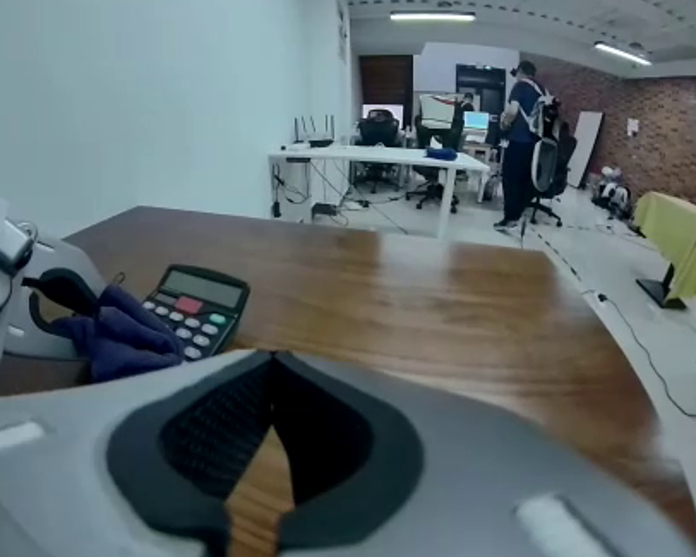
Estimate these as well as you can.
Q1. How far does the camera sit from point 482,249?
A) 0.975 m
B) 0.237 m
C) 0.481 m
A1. C)

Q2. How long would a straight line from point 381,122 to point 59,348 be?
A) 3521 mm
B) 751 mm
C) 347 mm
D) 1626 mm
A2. A)

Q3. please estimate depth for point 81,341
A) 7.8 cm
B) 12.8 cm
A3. B)

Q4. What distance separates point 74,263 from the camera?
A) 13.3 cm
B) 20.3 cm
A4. A)

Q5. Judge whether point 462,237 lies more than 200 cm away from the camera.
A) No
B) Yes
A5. B)

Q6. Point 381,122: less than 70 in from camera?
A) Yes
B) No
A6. B)

